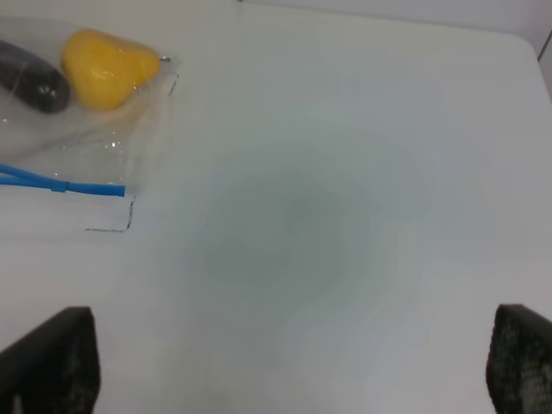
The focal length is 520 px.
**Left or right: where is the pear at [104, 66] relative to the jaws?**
I'm going with left.

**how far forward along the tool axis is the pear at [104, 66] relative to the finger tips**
The pear at [104, 66]: 408 millimetres.

